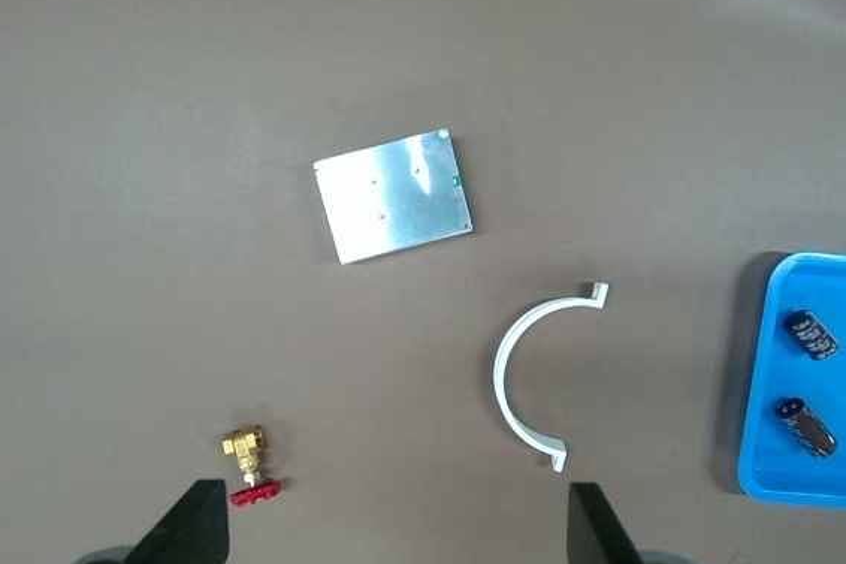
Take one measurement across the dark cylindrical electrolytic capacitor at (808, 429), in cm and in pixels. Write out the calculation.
Real size: about 7.0 cm
Opposite edges: (783, 401), (829, 454)
Apparent size = sqrt((829 - 783)^2 + (454 - 401)^2) = 70 px
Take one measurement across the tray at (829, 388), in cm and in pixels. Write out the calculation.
Real size: about 25.8 cm
Opposite edges: (821, 504), (840, 255)
Apparent size = sqrt((840 - 821)^2 + (504 - 255)^2) = 250 px
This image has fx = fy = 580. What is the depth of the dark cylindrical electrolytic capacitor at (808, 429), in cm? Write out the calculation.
Depth = focal length * real size / apparent size = 580 * 7.0 / 70 = 58.0 cm
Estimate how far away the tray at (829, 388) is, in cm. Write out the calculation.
Depth = focal length * real size / apparent size = 580 * 25.8 / 250 = 59.9 cm
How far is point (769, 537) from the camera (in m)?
0.637
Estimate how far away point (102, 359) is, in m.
0.597
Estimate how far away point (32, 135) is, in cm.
56.9
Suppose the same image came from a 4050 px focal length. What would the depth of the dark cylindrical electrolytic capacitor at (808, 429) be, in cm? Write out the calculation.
Depth = focal length * real size / apparent size = 4050 * 7.0 / 70 = 405.0 cm
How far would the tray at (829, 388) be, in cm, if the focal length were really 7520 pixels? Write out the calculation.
Depth = focal length * real size / apparent size = 7520 * 25.8 / 250 = 776.1 cm
